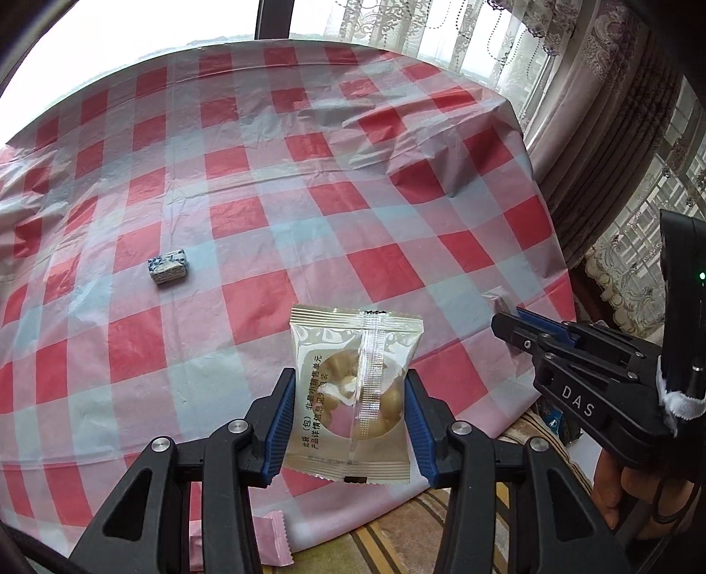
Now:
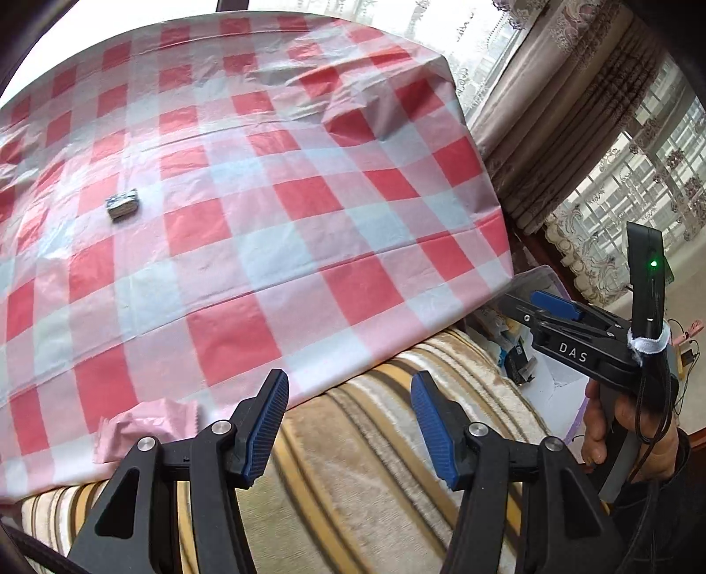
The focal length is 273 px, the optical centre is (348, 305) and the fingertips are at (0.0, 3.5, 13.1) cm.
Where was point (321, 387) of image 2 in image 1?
[404, 497]
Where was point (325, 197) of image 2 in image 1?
[405, 272]
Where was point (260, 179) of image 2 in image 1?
[332, 247]
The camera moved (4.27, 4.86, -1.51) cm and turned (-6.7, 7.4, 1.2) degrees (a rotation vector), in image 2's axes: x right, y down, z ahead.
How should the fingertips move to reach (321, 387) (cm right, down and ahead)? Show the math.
Same point in image 1: (404, 497)
Lens distortion: too large to triangulate
Estimated depth ~ 17.6 cm
Right of the camera ~ -1.8 cm
Down from the camera ~ 5.5 cm
From the fingertips = (right, down, depth) - fingertips = (-1.8, 5.5, 17.6) - (0.0, 3.5, 13.1) = (-1.8, 2.0, 4.5) cm
Would closing now pinch that exact spot? no
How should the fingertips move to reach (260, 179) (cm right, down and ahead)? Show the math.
Same point in image 1: (332, 247)
Lens distortion: too large to triangulate
Estimated depth ~ 24.9 cm
Right of the camera ~ -8.9 cm
Down from the camera ~ -12.9 cm
From the fingertips = (right, down, depth) - fingertips = (-8.9, -12.9, 24.9) - (0.0, 3.5, 13.1) = (-8.9, -16.4, 11.8) cm
Would closing now pinch that exact spot? no
